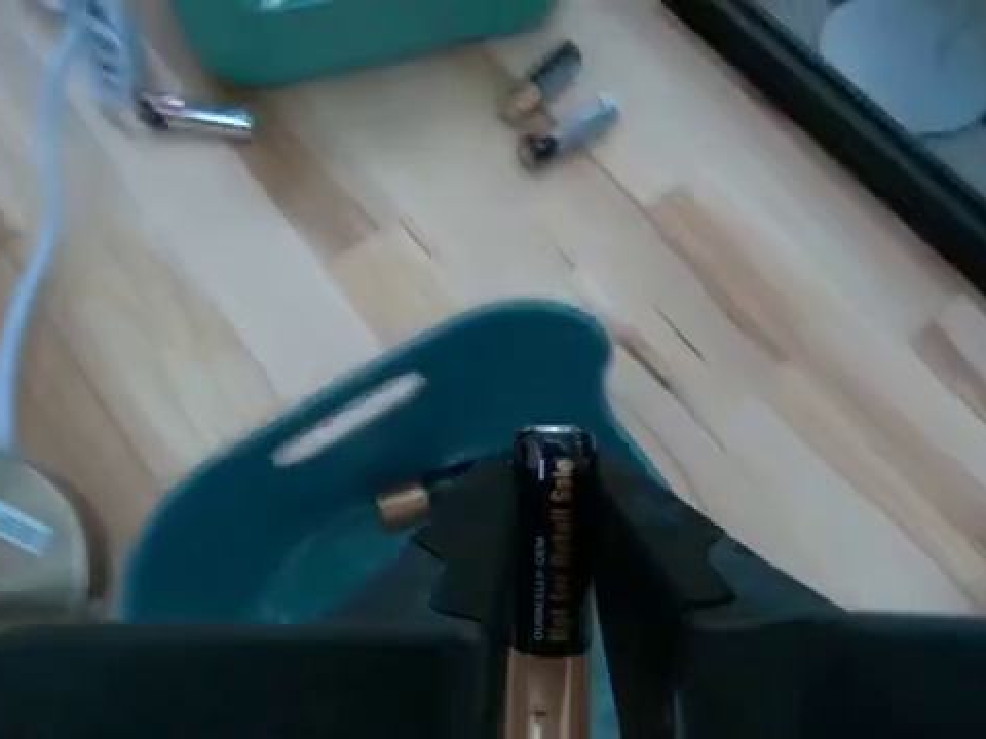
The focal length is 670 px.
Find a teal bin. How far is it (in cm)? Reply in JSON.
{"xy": [266, 42], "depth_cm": 27.4}
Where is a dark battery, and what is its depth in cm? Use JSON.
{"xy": [553, 462], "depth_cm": 9.4}
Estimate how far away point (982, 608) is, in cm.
24.1
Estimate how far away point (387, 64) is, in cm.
31.6
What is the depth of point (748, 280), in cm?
28.6
